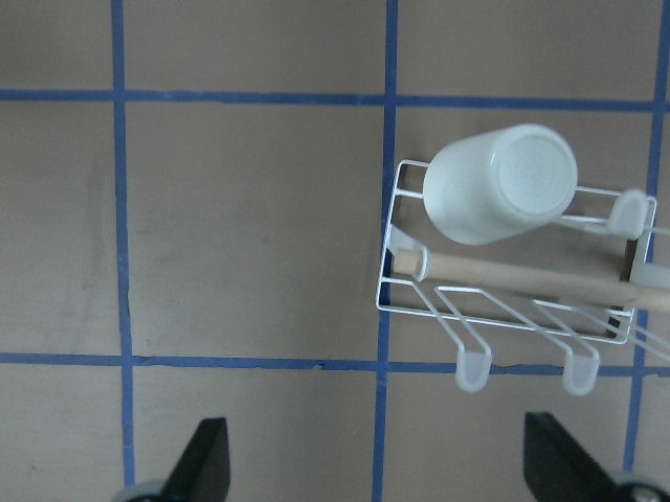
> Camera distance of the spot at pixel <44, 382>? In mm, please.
About 456mm.
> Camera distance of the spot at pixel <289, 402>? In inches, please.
The spot at pixel <289, 402> sits about 18.0in away.
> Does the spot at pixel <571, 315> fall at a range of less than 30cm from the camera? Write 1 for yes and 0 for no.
0
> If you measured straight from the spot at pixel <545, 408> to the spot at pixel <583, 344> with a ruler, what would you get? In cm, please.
Roughly 7.1cm.
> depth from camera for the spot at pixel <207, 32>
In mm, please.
It's about 418mm away.
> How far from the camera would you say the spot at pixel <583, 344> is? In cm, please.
It's about 43.9cm away.
